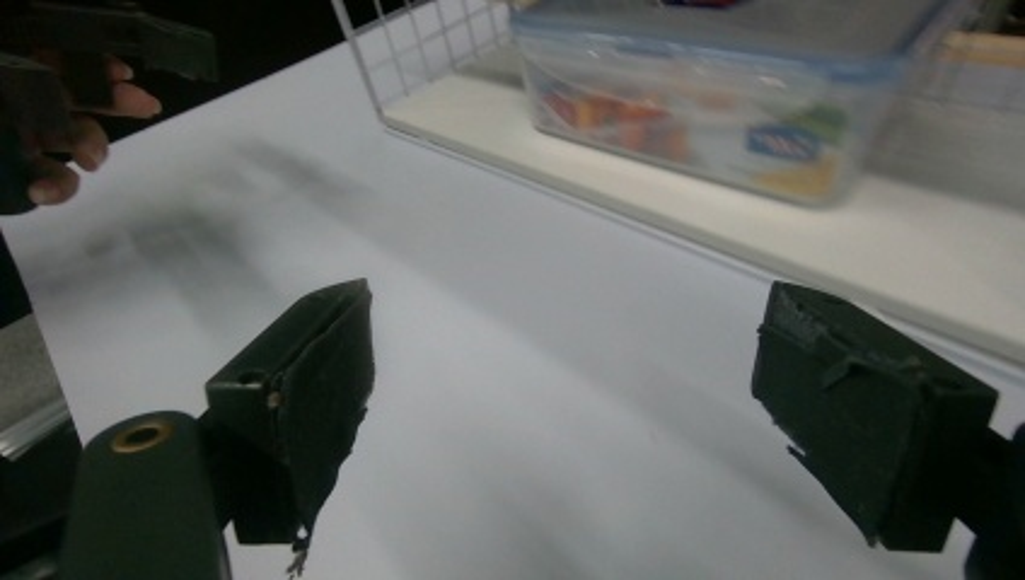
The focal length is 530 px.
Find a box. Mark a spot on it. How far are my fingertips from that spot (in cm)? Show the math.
Where the fingertips would meet: at (553, 320), depth ~ 11.2 cm
Box: at (738, 97), depth ~ 22.2 cm
Forward = object depth - fingertip depth = 22.2 - 11.2 = 11.0 cm
Right of the fingertips ~ 8.7 cm
Down from the fingertips ~ -8.8 cm
Straight-line distance = sqrt(forward**2 + right**2 + down**2) = sqrt(11.0**2 + 8.7**2 + (-8.8)**2) = 16.6 cm
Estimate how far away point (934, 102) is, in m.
0.28
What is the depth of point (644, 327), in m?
0.22
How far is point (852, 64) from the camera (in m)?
0.19
